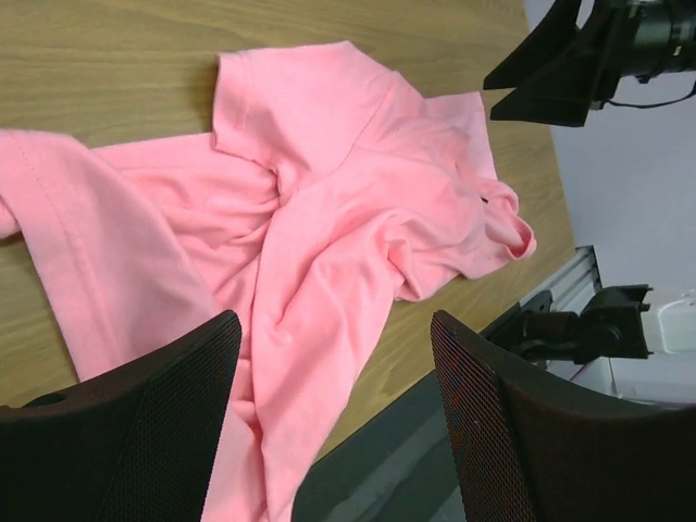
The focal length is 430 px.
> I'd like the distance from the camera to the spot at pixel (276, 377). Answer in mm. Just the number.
301
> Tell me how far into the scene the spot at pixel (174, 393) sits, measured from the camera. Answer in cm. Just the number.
9.6
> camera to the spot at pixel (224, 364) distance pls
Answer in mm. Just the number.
133
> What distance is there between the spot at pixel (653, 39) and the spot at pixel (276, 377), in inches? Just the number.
15.6
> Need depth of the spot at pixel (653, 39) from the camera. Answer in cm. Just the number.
33.8
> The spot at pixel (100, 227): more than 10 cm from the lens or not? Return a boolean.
true
